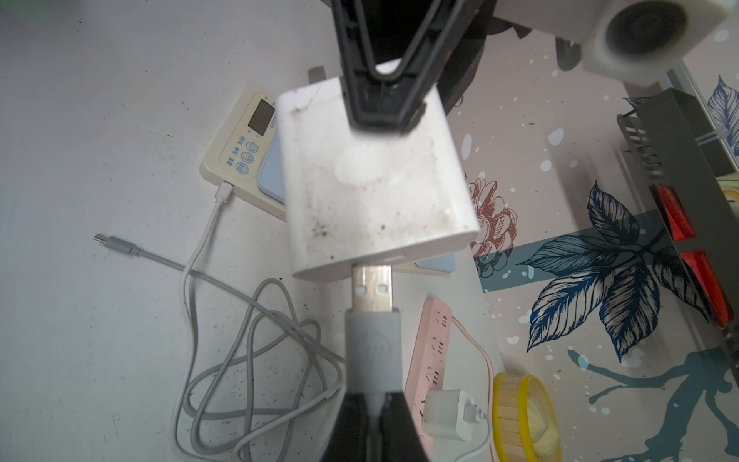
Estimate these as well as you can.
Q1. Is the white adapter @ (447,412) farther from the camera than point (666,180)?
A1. no

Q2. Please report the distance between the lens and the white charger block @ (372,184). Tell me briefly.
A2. I'd say 7.4 cm.

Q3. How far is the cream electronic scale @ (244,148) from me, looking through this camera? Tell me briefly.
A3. It's about 27.9 cm away.

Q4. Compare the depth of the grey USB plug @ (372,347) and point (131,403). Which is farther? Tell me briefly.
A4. Point (131,403), it's more distant.

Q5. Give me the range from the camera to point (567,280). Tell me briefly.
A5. Looks like 56.9 cm.

